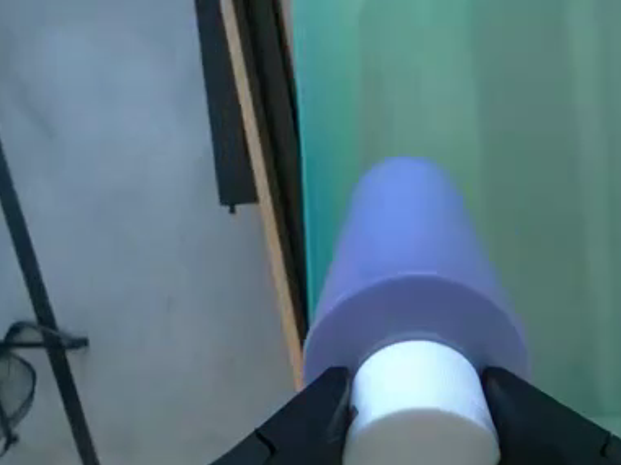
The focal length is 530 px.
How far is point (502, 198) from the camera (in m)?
0.28
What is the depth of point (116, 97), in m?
1.28
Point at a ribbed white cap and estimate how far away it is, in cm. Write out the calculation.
Pixel: (421, 451)
Endpoints: (350, 426), (496, 443)
Size in the image = sqrt((496 - 350)^2 + (443 - 426)^2) = 147 px
True size: about 2.4 cm
Depth = focal length * true size / size in the image = 530 * 2.4 / 147 = 8.7 cm
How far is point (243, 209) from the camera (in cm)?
125.1
